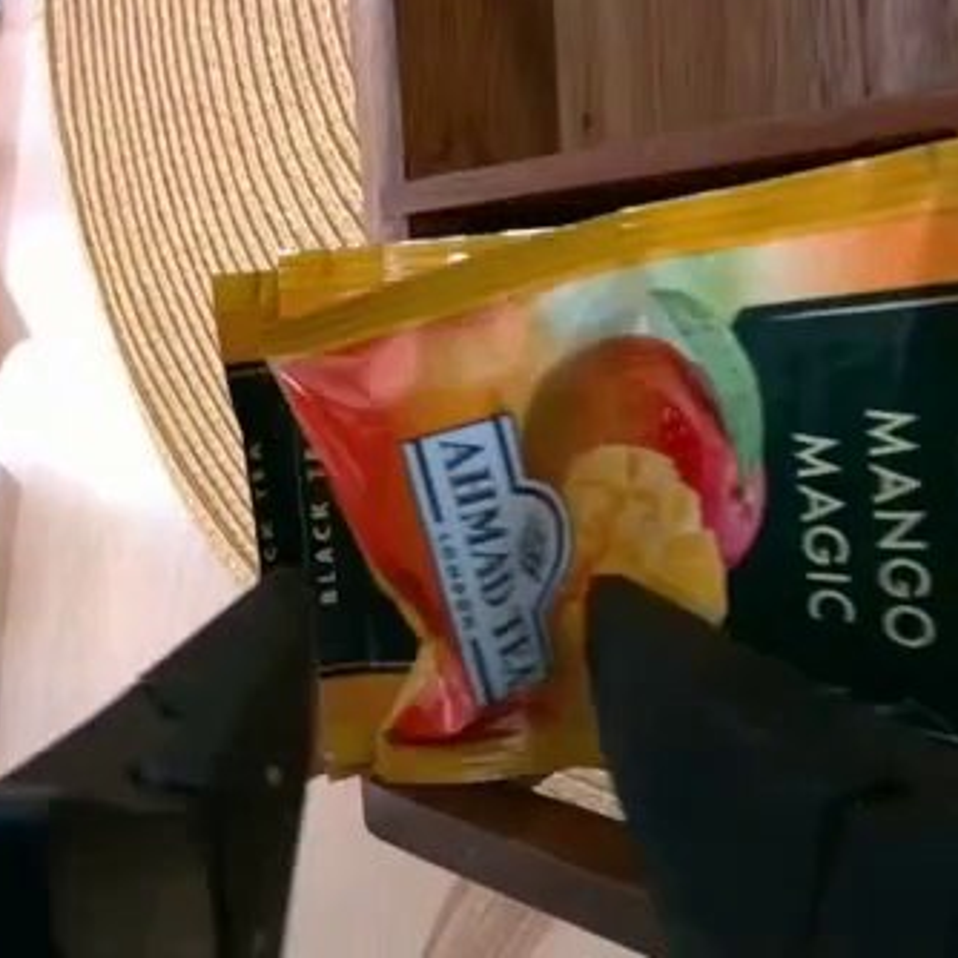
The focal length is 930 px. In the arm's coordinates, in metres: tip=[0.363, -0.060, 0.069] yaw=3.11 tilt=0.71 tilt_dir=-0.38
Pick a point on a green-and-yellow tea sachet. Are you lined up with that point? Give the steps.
Green-and-yellow tea sachet: pixel (658, 471)
Going straight down, the gripper lands at: (464, 613)
Error right in the picture: about 0.020 m
Error up in the picture: about 0.018 m
Picture right, in the arm's axes = (cos(yaw), sin(yaw)) = (cos(3.11), sin(3.11)) = (-1.000, 0.032)
Picture up, in the arm's axes = (-sin(yaw), cos(yaw)) = (-0.032, -1.000)
Move = error right * picture right + error up * picture up = 0.020 * (-1.000, 0.032) + 0.018 * (-0.032, -1.000) = (-0.021, -0.017) m
New position = tip + move = (0.363, -0.060) + (-0.021, -0.017) = (0.342, -0.077) m
Distance to move = sqrt((-0.021)^2 + (-0.017)^2) = 0.027 m
Lined up (within 0.02 m)? 0.027 >= 0.02, so no
